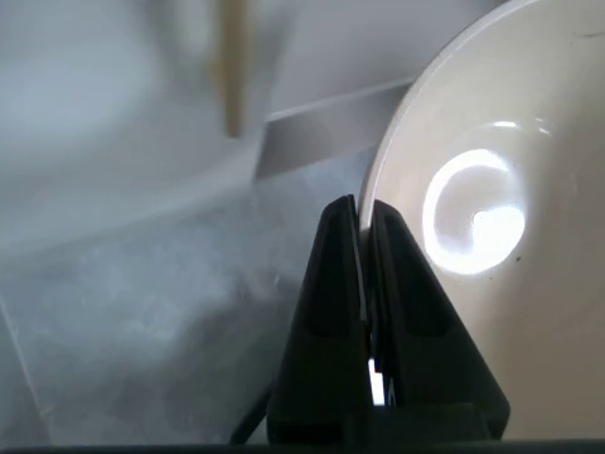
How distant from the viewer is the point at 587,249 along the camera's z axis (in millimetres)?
152

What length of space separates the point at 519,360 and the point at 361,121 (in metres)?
0.58

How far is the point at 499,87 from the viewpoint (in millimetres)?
132

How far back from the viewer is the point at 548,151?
150 millimetres

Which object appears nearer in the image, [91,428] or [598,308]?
[598,308]

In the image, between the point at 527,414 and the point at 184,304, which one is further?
the point at 184,304

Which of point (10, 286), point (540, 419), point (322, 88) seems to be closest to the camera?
point (540, 419)

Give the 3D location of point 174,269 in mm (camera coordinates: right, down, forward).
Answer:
(-216, 72, 715)

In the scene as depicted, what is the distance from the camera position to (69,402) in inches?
26.68

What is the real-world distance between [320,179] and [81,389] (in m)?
0.53

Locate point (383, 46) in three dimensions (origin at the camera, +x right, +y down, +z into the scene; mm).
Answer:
(80, -177, 400)

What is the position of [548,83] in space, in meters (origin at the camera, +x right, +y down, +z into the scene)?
(0.083, -0.049, 0.134)

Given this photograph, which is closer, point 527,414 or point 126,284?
point 527,414

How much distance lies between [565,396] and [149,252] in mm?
666

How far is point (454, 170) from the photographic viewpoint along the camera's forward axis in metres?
0.15

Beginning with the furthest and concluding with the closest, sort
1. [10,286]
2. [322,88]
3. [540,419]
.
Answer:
[10,286] > [322,88] > [540,419]

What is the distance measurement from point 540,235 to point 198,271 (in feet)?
2.08

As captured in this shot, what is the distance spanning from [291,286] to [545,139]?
0.64 meters

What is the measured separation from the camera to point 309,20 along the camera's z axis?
1.241 feet

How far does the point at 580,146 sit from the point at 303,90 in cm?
27.6

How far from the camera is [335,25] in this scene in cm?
38.6

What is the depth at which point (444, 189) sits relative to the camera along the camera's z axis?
0.15 meters

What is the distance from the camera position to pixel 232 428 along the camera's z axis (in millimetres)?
742
